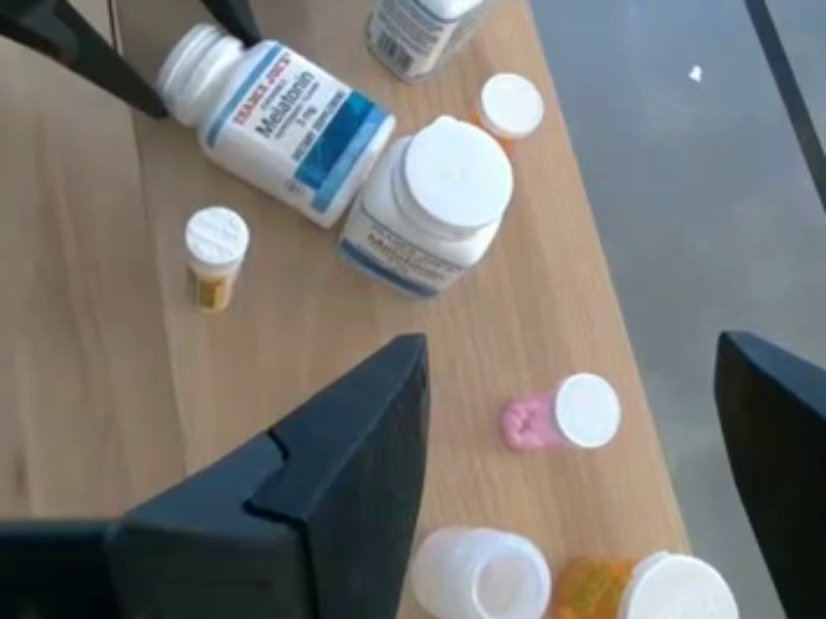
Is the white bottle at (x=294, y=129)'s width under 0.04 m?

No

